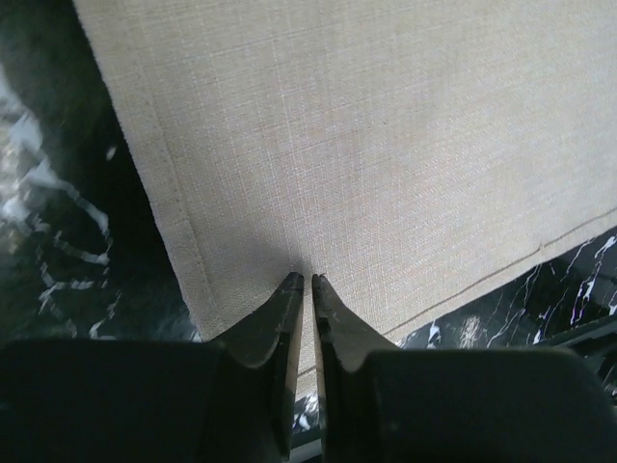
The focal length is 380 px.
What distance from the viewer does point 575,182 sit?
0.683 feet

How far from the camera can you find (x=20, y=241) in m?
0.104

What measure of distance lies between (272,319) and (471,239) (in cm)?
13.4

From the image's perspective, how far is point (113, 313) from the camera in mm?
124

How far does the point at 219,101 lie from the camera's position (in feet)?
0.367

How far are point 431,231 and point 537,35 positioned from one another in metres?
0.093

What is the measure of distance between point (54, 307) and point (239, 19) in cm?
10.2

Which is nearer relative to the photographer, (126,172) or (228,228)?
(126,172)

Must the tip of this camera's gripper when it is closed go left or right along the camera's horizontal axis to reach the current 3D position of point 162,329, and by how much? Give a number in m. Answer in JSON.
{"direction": "left", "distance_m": 0.051}

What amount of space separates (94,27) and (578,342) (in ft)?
1.290

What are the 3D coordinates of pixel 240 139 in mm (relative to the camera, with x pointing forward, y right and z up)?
(120, -22, 30)

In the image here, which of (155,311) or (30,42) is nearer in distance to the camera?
(30,42)

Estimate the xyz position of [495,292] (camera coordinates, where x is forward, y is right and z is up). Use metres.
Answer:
(0.224, 0.111, -0.035)

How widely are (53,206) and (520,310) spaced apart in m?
0.262

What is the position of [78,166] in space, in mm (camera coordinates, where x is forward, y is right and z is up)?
(103, -64, 19)

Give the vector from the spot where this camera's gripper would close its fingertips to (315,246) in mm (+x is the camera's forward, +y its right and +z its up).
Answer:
(1, 4, 15)

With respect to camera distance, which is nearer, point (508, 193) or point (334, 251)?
point (334, 251)

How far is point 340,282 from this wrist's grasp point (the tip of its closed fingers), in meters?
0.022

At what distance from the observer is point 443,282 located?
0.640ft

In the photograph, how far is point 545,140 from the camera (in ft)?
0.602

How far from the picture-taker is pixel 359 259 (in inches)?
6.43

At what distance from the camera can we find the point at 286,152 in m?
0.129

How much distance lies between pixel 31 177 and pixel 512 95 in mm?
181

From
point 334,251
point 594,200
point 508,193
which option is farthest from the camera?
point 594,200

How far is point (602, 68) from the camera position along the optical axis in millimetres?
180

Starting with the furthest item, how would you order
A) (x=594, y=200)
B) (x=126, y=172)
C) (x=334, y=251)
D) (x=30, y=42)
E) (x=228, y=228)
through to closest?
(x=594, y=200)
(x=334, y=251)
(x=228, y=228)
(x=126, y=172)
(x=30, y=42)

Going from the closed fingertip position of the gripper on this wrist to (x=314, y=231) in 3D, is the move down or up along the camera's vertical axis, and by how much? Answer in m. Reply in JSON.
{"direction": "up", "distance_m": 0.021}
